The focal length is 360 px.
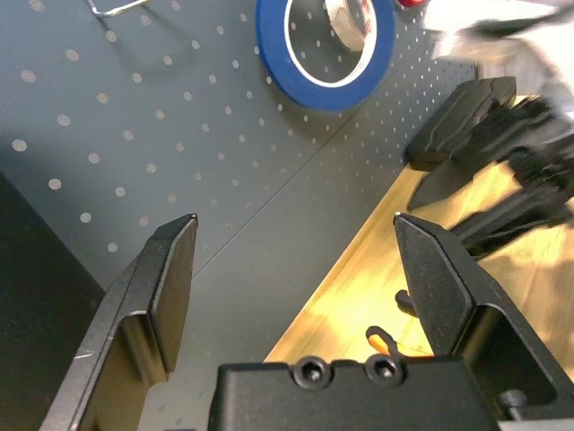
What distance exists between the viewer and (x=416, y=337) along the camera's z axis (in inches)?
13.10

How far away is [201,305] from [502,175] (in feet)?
1.53

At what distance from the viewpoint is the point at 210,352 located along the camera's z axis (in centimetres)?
29.4

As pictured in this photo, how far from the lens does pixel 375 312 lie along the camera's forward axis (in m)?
0.37

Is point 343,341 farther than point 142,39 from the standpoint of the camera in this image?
Yes

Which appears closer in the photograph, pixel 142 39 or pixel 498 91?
pixel 142 39

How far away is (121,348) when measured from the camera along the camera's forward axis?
0.08m

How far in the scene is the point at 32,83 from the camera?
17.6 centimetres

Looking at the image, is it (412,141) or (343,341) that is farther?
(412,141)

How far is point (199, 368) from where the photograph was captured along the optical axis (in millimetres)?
288

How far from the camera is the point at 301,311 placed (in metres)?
0.40

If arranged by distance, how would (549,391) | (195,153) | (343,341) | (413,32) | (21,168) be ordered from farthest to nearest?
(413,32) → (343,341) → (195,153) → (21,168) → (549,391)

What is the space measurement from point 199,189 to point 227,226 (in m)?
0.04

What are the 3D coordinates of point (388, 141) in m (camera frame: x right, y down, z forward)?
(0.146, -0.109, 0.506)

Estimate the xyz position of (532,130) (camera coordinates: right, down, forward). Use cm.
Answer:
(16.0, -5.7, 22.9)

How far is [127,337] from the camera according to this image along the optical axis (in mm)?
79

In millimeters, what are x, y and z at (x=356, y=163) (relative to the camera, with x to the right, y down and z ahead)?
(87, -67, 443)

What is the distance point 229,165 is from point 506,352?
23.4cm

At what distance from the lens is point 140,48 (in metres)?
0.21

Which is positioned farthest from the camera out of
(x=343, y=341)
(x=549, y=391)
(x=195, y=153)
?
(x=343, y=341)

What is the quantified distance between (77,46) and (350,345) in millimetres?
322

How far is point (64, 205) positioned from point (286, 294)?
0.23m
